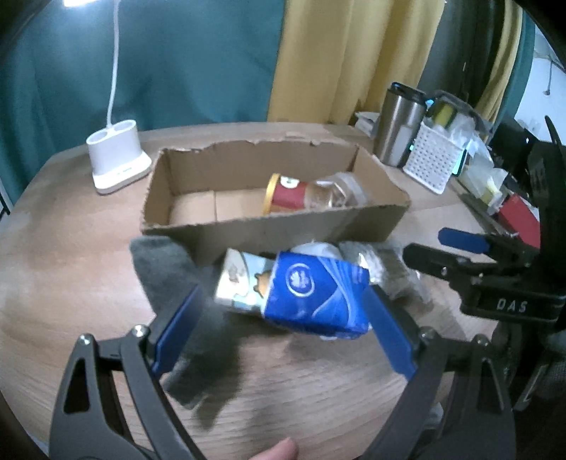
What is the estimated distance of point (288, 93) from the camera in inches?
16.96

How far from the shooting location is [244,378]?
13.2cm

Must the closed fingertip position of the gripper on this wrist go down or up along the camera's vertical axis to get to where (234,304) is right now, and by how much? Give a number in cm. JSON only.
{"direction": "down", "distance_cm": 2.0}

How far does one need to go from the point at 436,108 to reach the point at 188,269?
0.477 m

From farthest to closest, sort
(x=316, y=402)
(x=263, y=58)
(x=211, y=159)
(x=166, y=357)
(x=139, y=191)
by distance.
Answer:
(x=263, y=58)
(x=139, y=191)
(x=211, y=159)
(x=316, y=402)
(x=166, y=357)

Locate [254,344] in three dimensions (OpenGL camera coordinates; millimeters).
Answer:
(-22, -91, -152)

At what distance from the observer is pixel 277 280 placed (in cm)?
14.8

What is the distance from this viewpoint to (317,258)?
0.162 metres

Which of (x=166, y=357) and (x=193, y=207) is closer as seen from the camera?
(x=166, y=357)

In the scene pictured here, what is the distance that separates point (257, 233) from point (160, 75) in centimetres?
41.6

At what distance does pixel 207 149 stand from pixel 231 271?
0.144 metres

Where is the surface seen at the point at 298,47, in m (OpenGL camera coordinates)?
(0.034, 0.382, -0.338)

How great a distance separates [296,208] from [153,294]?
139 millimetres

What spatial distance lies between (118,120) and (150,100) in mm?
94

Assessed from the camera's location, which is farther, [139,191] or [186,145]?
[186,145]

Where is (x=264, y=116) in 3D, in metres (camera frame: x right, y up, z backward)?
(-0.044, 0.271, -0.473)

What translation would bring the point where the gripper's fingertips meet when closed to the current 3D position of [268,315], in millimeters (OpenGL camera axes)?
(-9, -21, -3)

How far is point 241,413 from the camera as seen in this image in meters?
0.112

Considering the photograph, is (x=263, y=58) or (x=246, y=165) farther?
(x=263, y=58)

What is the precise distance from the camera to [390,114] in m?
0.336

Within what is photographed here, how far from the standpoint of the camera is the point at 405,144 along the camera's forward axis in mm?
356

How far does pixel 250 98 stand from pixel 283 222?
39.5 centimetres

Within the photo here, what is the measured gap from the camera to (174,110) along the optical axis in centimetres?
38.6

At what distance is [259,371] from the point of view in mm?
138

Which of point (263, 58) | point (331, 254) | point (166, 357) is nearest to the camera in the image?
point (166, 357)

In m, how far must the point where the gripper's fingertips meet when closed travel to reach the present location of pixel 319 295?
0.030

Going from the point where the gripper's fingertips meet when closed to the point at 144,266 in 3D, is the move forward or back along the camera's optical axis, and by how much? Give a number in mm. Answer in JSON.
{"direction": "back", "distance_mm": 21}
